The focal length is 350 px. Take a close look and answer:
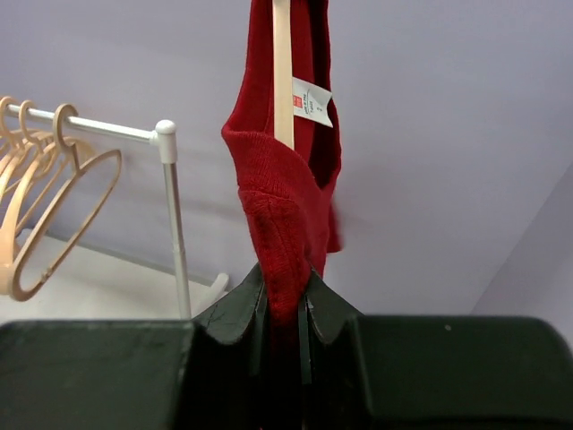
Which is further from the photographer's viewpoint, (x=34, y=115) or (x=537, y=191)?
(x=537, y=191)

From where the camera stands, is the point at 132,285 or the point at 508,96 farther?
the point at 132,285

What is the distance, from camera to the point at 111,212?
36.52 inches

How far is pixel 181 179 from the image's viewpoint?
80.7 centimetres

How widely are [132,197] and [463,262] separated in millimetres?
780

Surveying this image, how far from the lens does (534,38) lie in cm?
49.8

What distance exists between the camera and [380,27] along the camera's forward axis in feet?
1.785

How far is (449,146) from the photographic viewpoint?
61.1cm

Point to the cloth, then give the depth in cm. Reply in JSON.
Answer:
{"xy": [282, 225], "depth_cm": 10.6}

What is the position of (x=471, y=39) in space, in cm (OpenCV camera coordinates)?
(28.1, -25.9, 52.0)

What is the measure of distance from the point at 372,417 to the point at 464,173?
2.235 feet

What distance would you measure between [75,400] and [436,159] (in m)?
0.677

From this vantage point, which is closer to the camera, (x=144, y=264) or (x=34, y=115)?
(x=34, y=115)

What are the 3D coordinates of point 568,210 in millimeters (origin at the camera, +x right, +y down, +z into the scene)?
(450, -4, 551)

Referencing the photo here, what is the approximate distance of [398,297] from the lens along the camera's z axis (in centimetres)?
82.4

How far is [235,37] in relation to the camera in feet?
2.002

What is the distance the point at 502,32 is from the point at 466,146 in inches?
6.95

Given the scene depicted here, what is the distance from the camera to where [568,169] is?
57.7 centimetres
